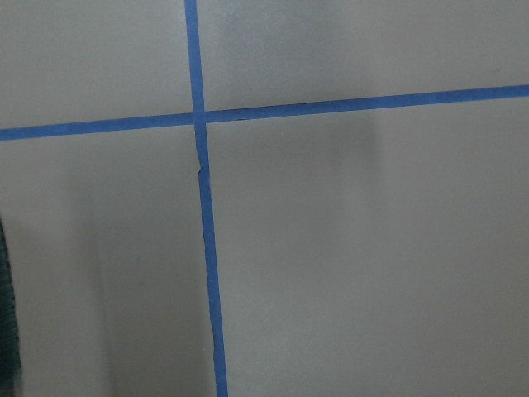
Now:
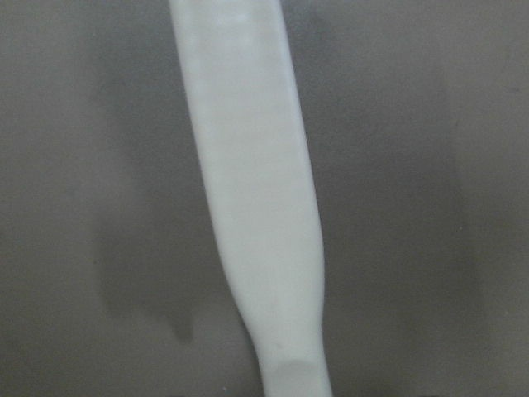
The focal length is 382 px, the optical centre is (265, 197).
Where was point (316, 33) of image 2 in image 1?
[33, 243]
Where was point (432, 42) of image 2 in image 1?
[99, 253]
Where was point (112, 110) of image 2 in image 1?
out of view
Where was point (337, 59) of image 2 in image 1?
[44, 258]
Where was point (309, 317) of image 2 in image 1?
out of view
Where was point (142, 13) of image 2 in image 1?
out of view
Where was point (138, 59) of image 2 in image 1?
out of view
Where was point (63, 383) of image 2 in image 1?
out of view
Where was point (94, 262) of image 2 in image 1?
out of view
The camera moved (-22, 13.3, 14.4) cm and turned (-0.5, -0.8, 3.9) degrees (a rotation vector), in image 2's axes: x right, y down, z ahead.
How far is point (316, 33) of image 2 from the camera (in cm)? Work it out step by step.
Match in image 1: (33, 243)
Lens distortion: small
With the camera's turn undone = (33, 243) rotated by (0.5, 0.8, -3.9) degrees = (44, 255)
Parallax in x = 44 - 316 = -272 px
Pixels from centre = 44 - 265 = -221 px
Depth = (focal length * move right - pixels from centre * move ahead) / parallax = (382 * (-22) - (-221) * 14.4) / (-272) = (-8404 - (-3182.4)) / (-272) = -5221.6 / (-272) = 19.2 cm
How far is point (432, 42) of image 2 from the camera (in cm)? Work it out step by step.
Match in image 1: (99, 253)
Lens distortion: small
With the camera's turn undone = (99, 253) rotated by (0.5, 0.8, -3.9) degrees = (110, 260)
Parallax in x = 110 - 432 = -322 px
Pixels from centre = 110 - 265 = -155 px
Depth = (focal length * move right - pixels from centre * move ahead) / parallax = (382 * (-22) - (-155) * 14.4) / (-322) = (-8404 - (-2232)) / (-322) = -6172 / (-322) = 19.2 cm
